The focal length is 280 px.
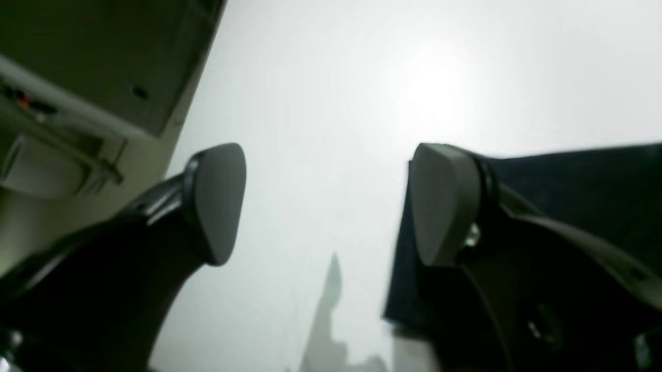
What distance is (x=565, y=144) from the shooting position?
0.668ft

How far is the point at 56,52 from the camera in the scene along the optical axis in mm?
1449

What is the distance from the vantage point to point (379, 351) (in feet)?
0.74

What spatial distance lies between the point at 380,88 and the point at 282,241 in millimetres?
194

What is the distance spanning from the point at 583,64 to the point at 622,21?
4.3 cm

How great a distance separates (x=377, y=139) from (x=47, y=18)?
2.06 metres

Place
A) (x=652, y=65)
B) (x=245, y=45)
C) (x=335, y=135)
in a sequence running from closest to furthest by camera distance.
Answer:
(x=652, y=65)
(x=335, y=135)
(x=245, y=45)

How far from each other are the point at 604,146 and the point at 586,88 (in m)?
0.05

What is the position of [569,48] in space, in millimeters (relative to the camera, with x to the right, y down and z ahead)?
(187, -113, 222)

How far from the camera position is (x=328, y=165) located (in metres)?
0.30

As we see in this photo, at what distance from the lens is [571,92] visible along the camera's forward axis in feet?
0.70

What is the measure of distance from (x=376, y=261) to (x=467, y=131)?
137 millimetres

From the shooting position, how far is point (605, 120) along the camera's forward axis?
197mm

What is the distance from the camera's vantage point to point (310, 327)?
0.26 metres

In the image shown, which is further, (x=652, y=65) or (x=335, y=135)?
(x=335, y=135)

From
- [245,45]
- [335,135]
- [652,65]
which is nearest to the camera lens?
[652,65]

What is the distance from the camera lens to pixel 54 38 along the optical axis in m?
1.43

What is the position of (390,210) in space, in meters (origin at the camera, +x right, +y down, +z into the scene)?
(0.049, 0.020, 0.254)

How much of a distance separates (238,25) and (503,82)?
42.2 cm

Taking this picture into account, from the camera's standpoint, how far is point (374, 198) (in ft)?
0.87

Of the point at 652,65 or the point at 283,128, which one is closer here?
the point at 652,65

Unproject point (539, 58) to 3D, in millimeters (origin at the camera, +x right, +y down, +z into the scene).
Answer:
(169, -108, 231)
